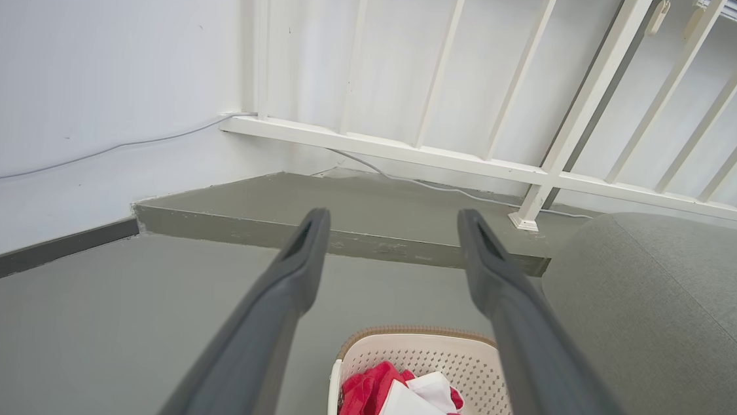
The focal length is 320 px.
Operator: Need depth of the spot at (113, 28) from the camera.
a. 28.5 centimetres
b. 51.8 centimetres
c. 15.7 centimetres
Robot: b. 51.8 centimetres
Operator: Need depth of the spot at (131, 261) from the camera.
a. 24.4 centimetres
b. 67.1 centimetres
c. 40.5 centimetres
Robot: b. 67.1 centimetres
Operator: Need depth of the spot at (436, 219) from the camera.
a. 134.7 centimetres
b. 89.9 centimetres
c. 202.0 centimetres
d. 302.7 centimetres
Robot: b. 89.9 centimetres
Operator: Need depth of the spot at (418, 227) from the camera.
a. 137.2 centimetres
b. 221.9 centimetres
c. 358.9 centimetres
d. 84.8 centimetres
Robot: d. 84.8 centimetres
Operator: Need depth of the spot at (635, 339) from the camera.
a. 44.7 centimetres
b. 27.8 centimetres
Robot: a. 44.7 centimetres
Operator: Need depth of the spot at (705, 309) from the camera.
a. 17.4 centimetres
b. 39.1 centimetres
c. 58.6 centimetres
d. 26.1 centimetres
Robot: b. 39.1 centimetres
